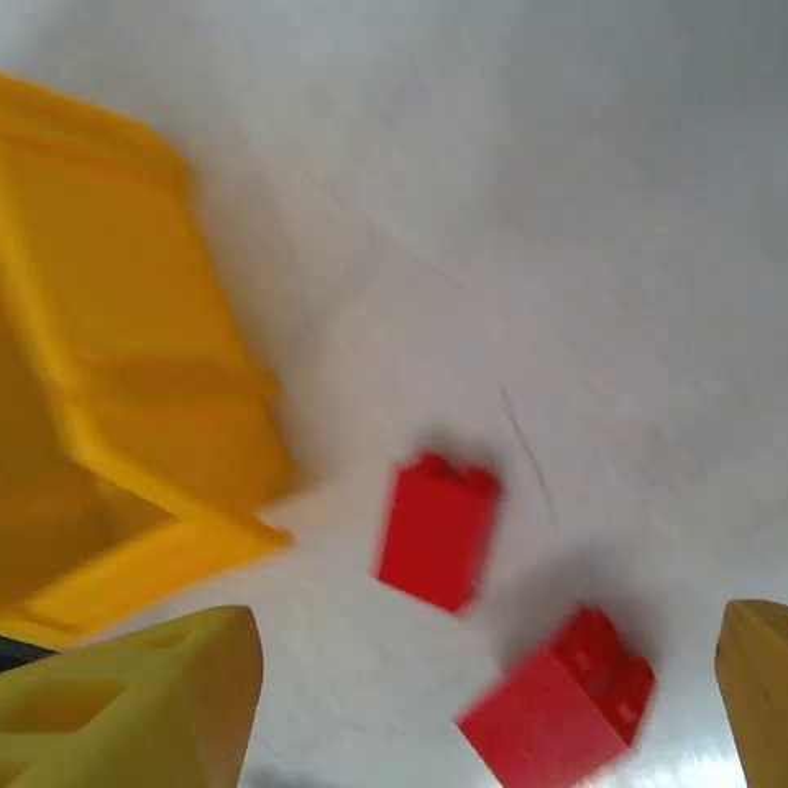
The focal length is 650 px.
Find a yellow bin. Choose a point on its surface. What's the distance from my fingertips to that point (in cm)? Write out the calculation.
Where the fingertips would meet: at (486, 639), depth ~ 9.3 cm
Yellow bin: at (142, 412), depth ~ 17.8 cm
Ahead = object depth - fingertip depth = 17.8 - 9.3 = 8.5 cm
Right of the fingertips ~ -9.4 cm
Down from the fingertips ~ -3.0 cm
Straight-line distance = sqrt(ahead**2 + right**2 + down**2) = sqrt(8.5**2 + (-9.4)**2 + (-3.0)**2) = 13.0 cm
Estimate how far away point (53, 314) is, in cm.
16.8
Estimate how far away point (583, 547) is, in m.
0.190
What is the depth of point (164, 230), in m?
0.228
